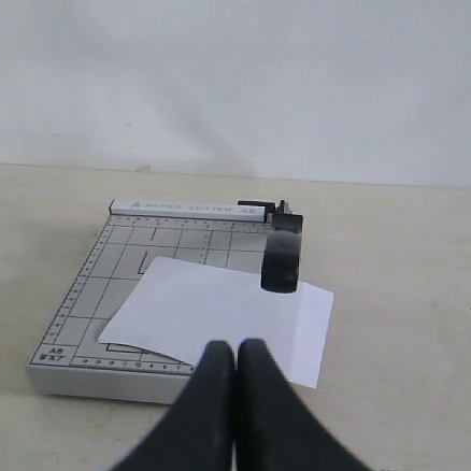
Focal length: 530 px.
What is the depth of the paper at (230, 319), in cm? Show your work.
Physical size ≈ 17.1 cm
Opposite edges: (126, 300), (324, 337)
Size in the image = √((324 − 126)² + (337 − 300)²) = 201 px
Distance from the camera = focal length × physical size / size in the image = 530 × 17.1 / 201 = 45.1 cm
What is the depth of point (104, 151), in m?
0.71
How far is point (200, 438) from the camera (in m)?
0.08
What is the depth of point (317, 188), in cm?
68.0
